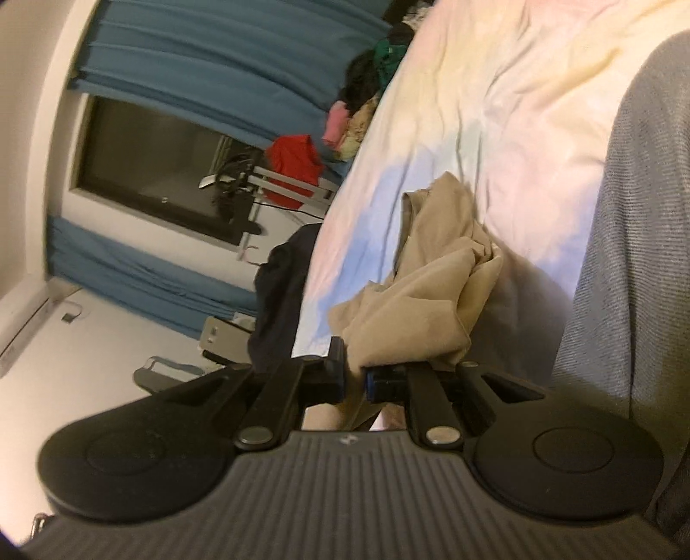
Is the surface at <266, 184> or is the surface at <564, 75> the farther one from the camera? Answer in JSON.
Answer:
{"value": "surface at <266, 184>"}
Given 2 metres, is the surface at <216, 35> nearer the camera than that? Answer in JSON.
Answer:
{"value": true}
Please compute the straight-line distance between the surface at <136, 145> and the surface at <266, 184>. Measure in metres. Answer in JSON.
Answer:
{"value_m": 1.29}
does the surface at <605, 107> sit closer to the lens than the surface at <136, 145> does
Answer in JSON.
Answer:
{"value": true}
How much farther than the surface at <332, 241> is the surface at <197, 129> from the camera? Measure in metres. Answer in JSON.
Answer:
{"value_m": 0.96}
